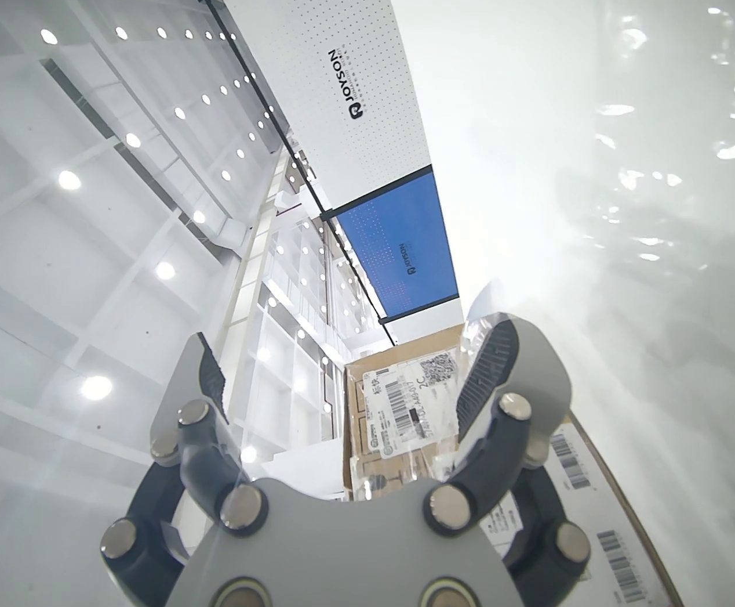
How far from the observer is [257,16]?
148.2 cm

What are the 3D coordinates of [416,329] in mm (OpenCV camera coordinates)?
(547, 334, 3172)

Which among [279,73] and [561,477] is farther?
[279,73]

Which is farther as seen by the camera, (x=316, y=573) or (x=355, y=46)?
(x=355, y=46)

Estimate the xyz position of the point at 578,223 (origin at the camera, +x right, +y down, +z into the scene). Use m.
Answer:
(0.092, -0.034, 0.120)

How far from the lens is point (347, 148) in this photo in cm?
206.3

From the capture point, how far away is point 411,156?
2.178m

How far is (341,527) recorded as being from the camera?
5.9cm

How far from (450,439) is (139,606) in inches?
7.59

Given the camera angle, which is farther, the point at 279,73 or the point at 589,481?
the point at 279,73

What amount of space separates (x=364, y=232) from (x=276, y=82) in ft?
4.078

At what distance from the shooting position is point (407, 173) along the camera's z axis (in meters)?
2.256

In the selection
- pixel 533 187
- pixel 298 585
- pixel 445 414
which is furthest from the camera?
pixel 445 414

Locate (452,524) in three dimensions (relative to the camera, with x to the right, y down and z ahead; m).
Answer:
(0.017, 0.046, 0.057)

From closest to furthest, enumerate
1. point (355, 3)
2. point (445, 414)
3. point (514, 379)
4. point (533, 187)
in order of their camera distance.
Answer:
point (514, 379), point (533, 187), point (445, 414), point (355, 3)

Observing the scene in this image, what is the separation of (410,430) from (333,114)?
2194 millimetres

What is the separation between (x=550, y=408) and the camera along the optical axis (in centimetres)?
7.9

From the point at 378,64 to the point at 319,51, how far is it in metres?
0.378

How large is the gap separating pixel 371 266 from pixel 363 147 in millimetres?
1036

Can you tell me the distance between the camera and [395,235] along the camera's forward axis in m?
2.551

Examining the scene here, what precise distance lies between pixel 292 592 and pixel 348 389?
225mm

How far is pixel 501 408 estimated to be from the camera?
2.99 inches

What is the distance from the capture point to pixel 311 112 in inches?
73.47
